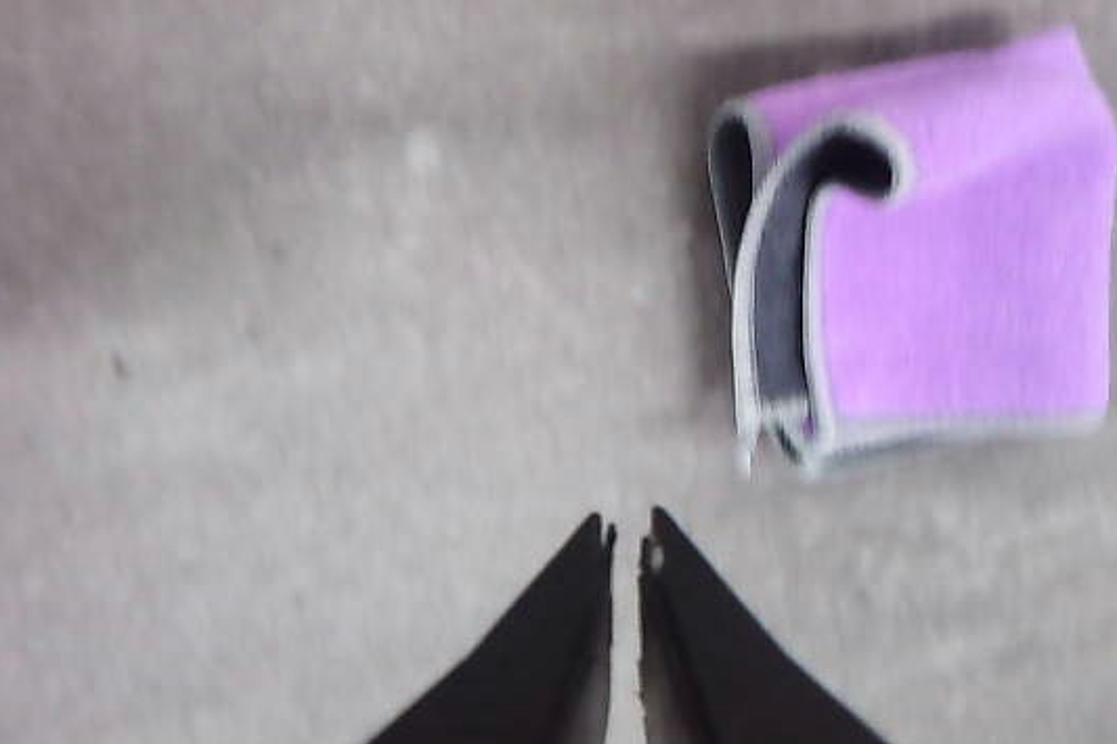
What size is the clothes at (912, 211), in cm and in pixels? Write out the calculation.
Physical size ≈ 11.5 cm
Edge pixels: (887, 63), (951, 439)
Size in pixels = sqrt((951 - 887)^2 + (439 - 63)^2) = 381 px
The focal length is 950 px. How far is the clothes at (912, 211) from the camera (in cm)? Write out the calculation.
Depth = focal length * physical size / size in pixels = 950 * 11.5 / 381 = 28.7 cm
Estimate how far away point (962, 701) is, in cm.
31.6
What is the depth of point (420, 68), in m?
0.243
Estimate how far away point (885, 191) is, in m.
0.235
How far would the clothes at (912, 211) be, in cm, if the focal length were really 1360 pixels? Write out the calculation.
Depth = focal length * physical size / size in pixels = 1360 * 11.5 / 381 = 41.0 cm
